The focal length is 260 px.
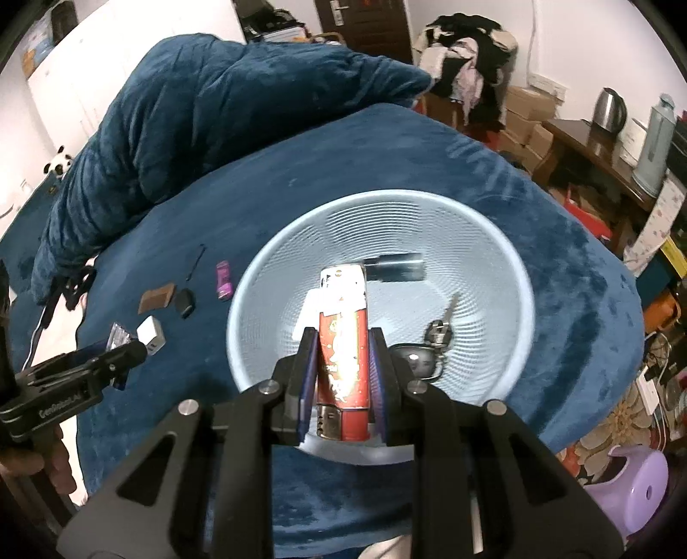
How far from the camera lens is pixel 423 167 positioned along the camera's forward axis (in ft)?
1.414

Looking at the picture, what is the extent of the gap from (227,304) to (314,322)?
0.148 meters

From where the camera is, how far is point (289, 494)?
0.588ft

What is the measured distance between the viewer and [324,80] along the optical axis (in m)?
0.574

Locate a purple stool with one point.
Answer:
(635,477)

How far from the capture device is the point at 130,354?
146mm

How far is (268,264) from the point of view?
0.274m

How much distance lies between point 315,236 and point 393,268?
0.095 meters

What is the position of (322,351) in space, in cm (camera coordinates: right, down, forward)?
(-0.7, 3.5, 11.5)

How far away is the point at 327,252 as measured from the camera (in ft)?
1.036

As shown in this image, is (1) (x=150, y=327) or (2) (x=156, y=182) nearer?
(1) (x=150, y=327)

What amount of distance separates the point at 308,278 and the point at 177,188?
63.3cm

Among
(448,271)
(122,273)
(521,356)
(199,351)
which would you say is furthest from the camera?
(122,273)

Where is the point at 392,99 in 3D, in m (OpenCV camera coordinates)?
(0.172, -0.562, 0.702)

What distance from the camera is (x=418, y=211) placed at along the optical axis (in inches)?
10.78

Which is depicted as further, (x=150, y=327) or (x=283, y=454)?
(x=150, y=327)

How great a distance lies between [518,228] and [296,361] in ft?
1.119

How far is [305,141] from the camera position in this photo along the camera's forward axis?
63.2 centimetres

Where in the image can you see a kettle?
(610, 105)

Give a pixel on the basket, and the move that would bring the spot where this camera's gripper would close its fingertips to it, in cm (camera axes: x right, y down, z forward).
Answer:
(530,318), offset (13.6, -0.5, 2.3)
